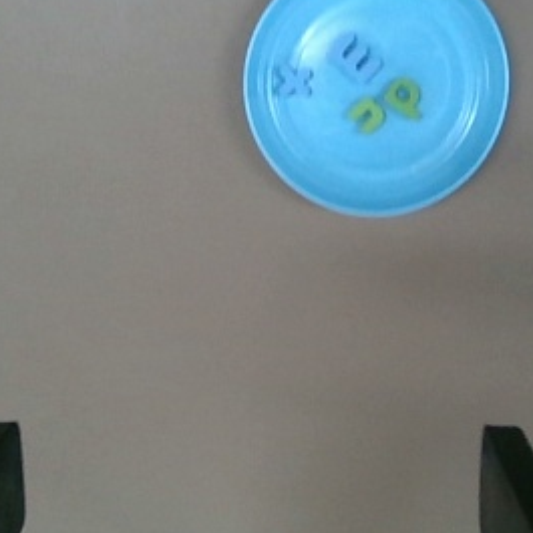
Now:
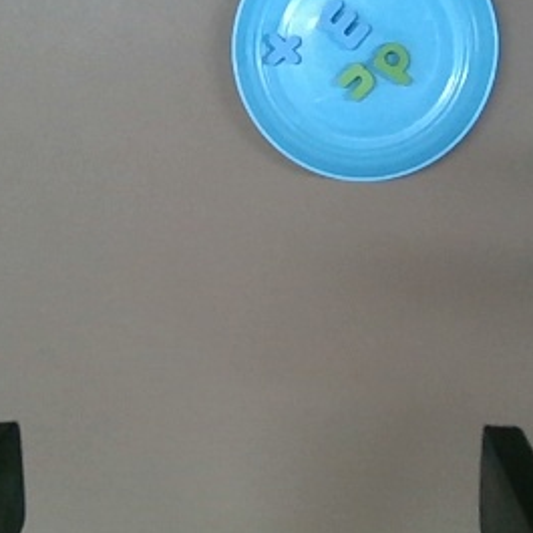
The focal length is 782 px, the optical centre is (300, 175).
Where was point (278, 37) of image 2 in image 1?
[289, 68]
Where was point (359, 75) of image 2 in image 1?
[369, 109]
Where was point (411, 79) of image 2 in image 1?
[421, 114]
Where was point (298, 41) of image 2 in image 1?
[309, 73]
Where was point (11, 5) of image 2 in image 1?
[22, 29]
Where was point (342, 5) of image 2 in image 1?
[355, 39]
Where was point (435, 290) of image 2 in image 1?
[439, 324]
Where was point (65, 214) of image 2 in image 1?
[71, 239]
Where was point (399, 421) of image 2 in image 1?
[399, 453]
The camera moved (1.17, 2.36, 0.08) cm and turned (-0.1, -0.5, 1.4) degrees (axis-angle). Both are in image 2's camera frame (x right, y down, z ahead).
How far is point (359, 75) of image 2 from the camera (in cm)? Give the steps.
Match in image 1: (369, 109)
Lens distortion: small
With the camera's turn undone = (369, 109) rotated by (0.1, 0.5, -1.4) degrees = (374, 106)
Parallax in y = 106 - 75 = 31 px
Pixels from centre = 106 - 175 = -69 px
Depth = (focal length × move down - pixels from centre × move ahead) / parallax = (782 × 2.36 - (-69) × 0.08) / 31 = (1845.52 - (-5.52)) / 31 = 1851.04 / 31 = 59.7 cm
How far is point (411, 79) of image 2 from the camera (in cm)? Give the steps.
Match in image 1: (421, 114)
Lens distortion: small
With the camera's turn undone = (421, 114) rotated by (0.1, 0.5, -1.4) degrees = (426, 110)
Parallax in y = 110 - 79 = 31 px
Pixels from centre = 110 - 175 = -65 px
Depth = (focal length × move down - pixels from centre × move ahead) / parallax = (782 × 2.36 - (-65) × 0.08) / 31 = (1845.52 - (-5.2)) / 31 = 1850.72 / 31 = 59.7 cm
